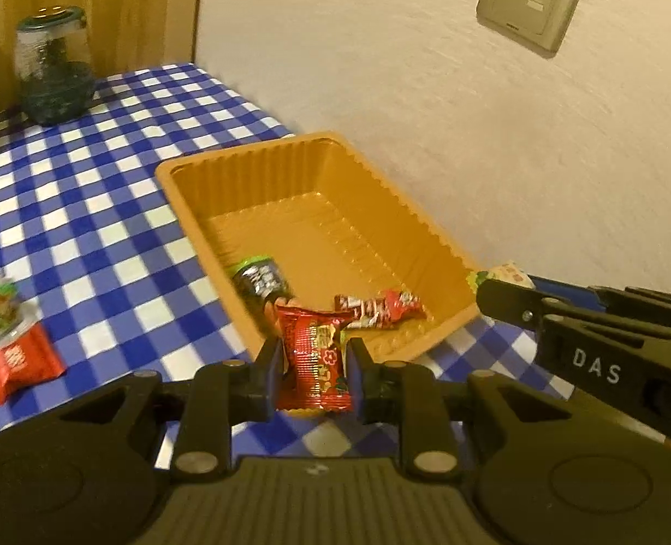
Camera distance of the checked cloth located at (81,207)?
The photo places the checked cloth located at (81,207) at a depth of 0.378 meters.

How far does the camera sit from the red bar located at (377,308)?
Looking through the camera, the red bar located at (377,308) is about 0.355 meters away.

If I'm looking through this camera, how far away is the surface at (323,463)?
The depth of the surface at (323,463) is 0.063 meters.

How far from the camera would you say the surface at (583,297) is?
From where the picture was taken, the surface at (583,297) is about 0.179 meters away.

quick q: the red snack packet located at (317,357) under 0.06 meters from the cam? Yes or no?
No

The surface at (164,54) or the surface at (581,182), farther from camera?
Measured from the camera, the farther of the surface at (164,54) and the surface at (581,182) is the surface at (164,54).

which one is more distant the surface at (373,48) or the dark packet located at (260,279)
In terms of distance to the camera, between the surface at (373,48) and the dark packet located at (260,279) the larger belongs to the surface at (373,48).

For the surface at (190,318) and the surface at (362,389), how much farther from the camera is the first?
From the viewpoint, the surface at (190,318) is farther than the surface at (362,389) by approximately 0.225 meters.

